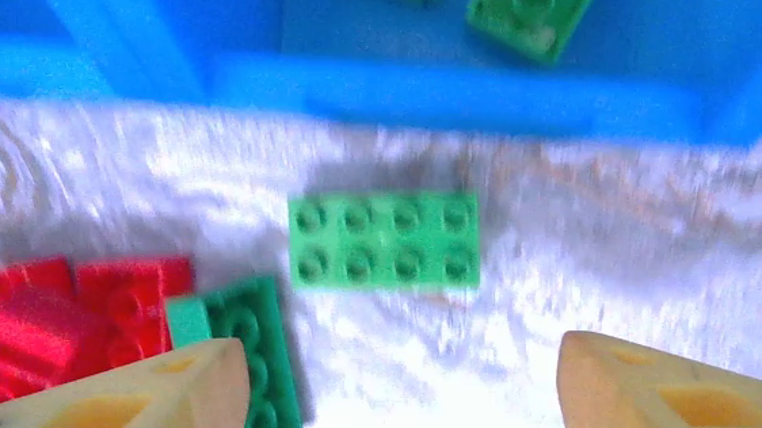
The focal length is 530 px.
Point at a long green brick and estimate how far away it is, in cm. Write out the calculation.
Position in the image: (385, 239)
Opposite edges: (290, 243), (479, 240)
Size in the image = √((479 − 290)² + (243 − 240)²) = 189 px
True size ≈ 6.3 cm
Depth = focal length × true size / size in the image = 530 × 6.3 / 189 = 17.7 cm
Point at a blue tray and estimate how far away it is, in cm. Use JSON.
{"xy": [437, 92], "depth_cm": 13.8}
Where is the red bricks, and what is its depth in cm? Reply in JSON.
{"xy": [69, 309], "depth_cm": 17.0}
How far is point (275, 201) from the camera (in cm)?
19.8
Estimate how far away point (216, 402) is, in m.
0.080
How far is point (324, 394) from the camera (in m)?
0.197
